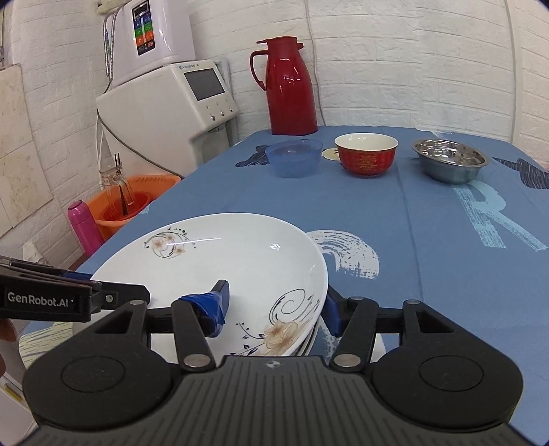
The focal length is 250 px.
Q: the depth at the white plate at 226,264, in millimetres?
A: 190 millimetres
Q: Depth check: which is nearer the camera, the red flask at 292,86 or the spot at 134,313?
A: the spot at 134,313
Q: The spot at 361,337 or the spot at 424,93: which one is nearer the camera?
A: the spot at 361,337
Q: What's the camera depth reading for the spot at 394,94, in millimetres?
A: 636 millimetres
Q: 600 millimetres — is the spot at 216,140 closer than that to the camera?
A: no
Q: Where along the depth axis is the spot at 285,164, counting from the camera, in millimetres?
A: 411 millimetres
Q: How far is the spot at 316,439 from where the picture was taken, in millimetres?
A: 34 millimetres
